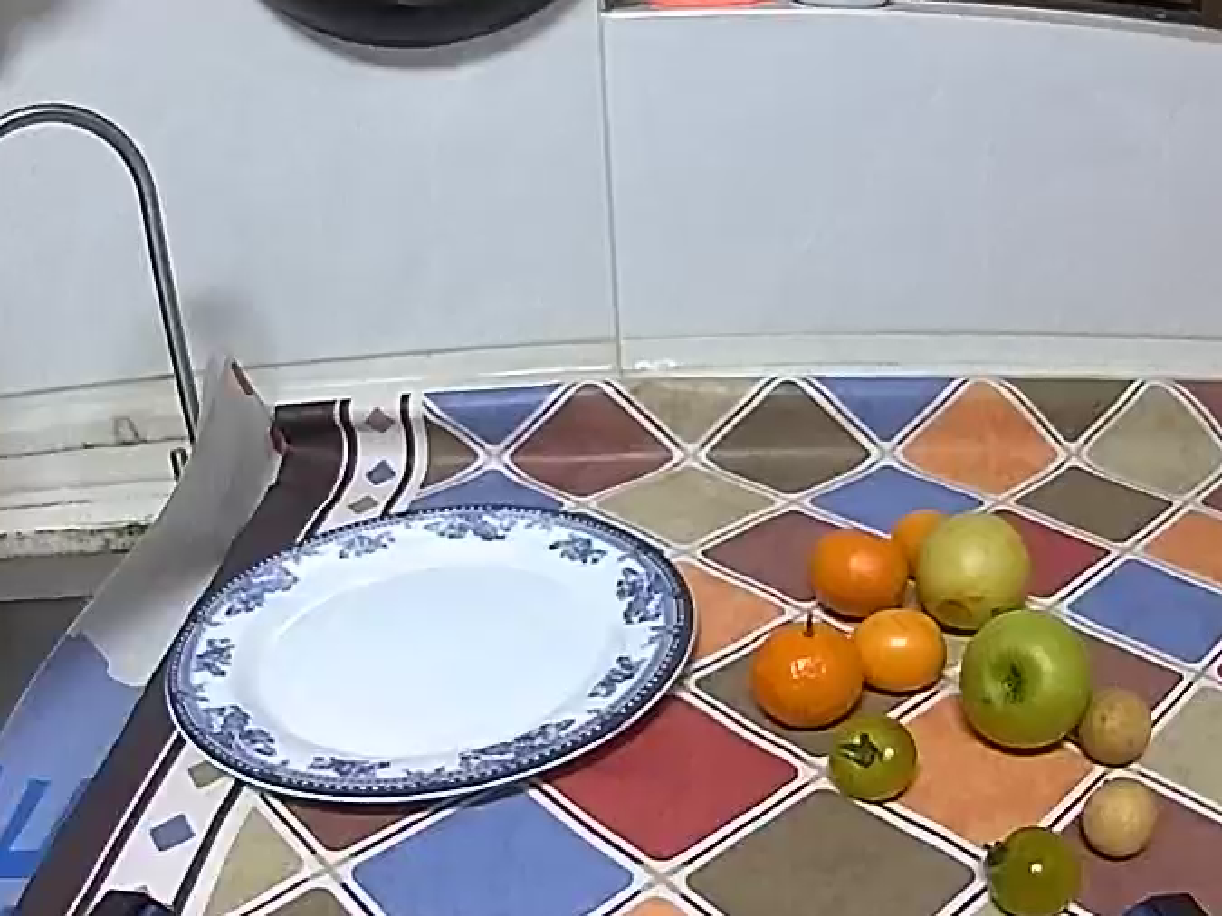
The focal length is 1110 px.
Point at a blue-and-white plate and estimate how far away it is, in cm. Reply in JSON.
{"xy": [442, 650], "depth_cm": 46.1}
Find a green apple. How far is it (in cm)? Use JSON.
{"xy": [1025, 674], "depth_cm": 37.0}
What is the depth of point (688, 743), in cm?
40.4
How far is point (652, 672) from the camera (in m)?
0.420
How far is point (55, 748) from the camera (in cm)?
42.8
